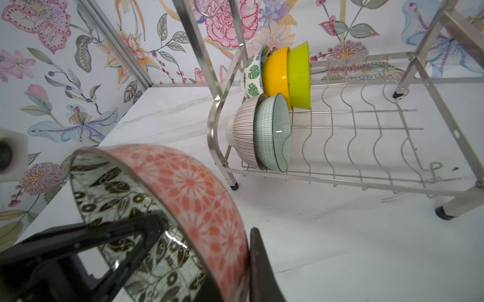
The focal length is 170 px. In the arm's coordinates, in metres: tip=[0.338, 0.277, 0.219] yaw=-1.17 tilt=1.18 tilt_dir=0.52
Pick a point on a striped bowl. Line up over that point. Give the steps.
Striped bowl: at (243, 127)
Spot straight below the gripper: (273, 273)
Offset right in the picture ≈ -0.003 m
Offset up in the picture ≈ 0.141 m
Picture right, in the arm's axes = (cos(yaw), sin(yaw)) = (cos(-1.17), sin(-1.17)) = (0.390, -0.921)
Picture up, in the arm's axes = (-sin(yaw), cos(yaw)) = (0.921, 0.390)
Move = offset right · picture right + offset up · picture up = -0.003 · (0.390, -0.921) + 0.141 · (0.921, 0.390) = (0.129, 0.058) m
Target = tip + move = (0.338, 0.277) + (0.129, 0.058) = (0.467, 0.335) m
Distance to move = √(0.129² + 0.058²) = 0.141 m
Already lined up (within 0.02 m)? 0.141 ≥ 0.02, so no
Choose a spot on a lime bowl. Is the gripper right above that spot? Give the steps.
Lime bowl: at (300, 75)
Spot straight below the gripper: (273, 273)
Offset right in the picture ≈ 0.093 m
Offset up in the picture ≈ 0.229 m
Picture right, in the arm's axes = (cos(yaw), sin(yaw)) = (cos(-1.17), sin(-1.17)) = (0.390, -0.921)
Picture up, in the arm's axes = (-sin(yaw), cos(yaw)) = (0.921, 0.390)
Move = offset right · picture right + offset up · picture up = 0.093 · (0.390, -0.921) + 0.229 · (0.921, 0.390) = (0.247, 0.004) m
Target = tip + move = (0.338, 0.277) + (0.247, 0.004) = (0.585, 0.281) m
Distance to move = √(0.247² + 0.004²) = 0.247 m
Lined up (within 0.02 m)? 0.247 ≥ 0.02, so no
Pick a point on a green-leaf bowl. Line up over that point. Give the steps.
Green-leaf bowl: at (251, 75)
Spot straight below the gripper: (273, 273)
Offset right in the picture ≈ 0.017 m (as if seen from straight overhead; perspective puts the point's pixel left of the landing spot)
Offset up in the picture ≈ 0.255 m
Picture right, in the arm's axes = (cos(yaw), sin(yaw)) = (cos(-1.17), sin(-1.17)) = (0.390, -0.921)
Picture up, in the arm's axes = (-sin(yaw), cos(yaw)) = (0.921, 0.390)
Move = offset right · picture right + offset up · picture up = 0.017 · (0.390, -0.921) + 0.255 · (0.921, 0.390) = (0.241, 0.084) m
Target = tip + move = (0.338, 0.277) + (0.241, 0.084) = (0.579, 0.361) m
Distance to move = √(0.241² + 0.084²) = 0.255 m
Already lined up (within 0.02 m)? 0.255 ≥ 0.02, so no
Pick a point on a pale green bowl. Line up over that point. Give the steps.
Pale green bowl: at (272, 133)
Spot straight below the gripper: (273, 273)
Offset right in the picture ≈ 0.033 m
Offset up in the picture ≈ 0.123 m
Picture right, in the arm's axes = (cos(yaw), sin(yaw)) = (cos(-1.17), sin(-1.17)) = (0.390, -0.921)
Picture up, in the arm's axes = (-sin(yaw), cos(yaw)) = (0.921, 0.390)
Move = offset right · picture right + offset up · picture up = 0.033 · (0.390, -0.921) + 0.123 · (0.921, 0.390) = (0.126, 0.018) m
Target = tip + move = (0.338, 0.277) + (0.126, 0.018) = (0.464, 0.295) m
Distance to move = √(0.126² + 0.018²) = 0.127 m
Already lined up (within 0.02 m)? 0.127 ≥ 0.02, so no
